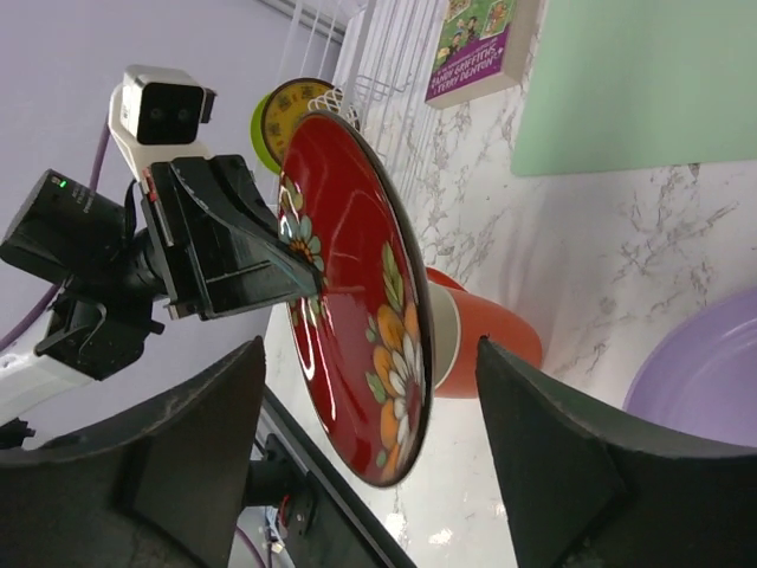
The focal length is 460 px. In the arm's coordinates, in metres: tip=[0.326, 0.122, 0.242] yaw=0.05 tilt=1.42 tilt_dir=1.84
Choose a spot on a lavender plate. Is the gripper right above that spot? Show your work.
Lavender plate: at (694, 387)
Where the gripper would land: (417, 358)
Error right in the picture ≈ 0.008 m
Error up in the picture ≈ 0.013 m, ignoring height (the point only appears below the landing spot because of the viewpoint)
Picture right, in the arm's axes = (cos(yaw), sin(yaw)) = (cos(0.05), sin(0.05)) = (0.999, 0.050)
Picture up, in the arm's axes = (-sin(yaw), cos(yaw)) = (-0.050, 0.999)
Move = error right × picture right + error up × picture up = 0.008 × (0.999, 0.050) + 0.013 × (-0.050, 0.999) = (0.007, 0.013) m
Goal = tip + move = (0.326, 0.122) + (0.007, 0.013) = (0.333, 0.135) m
Length of the move = √(0.007² + 0.013²) = 0.015 m
Lined up (within 0.02 m)? 0.015 < 0.02, so yes
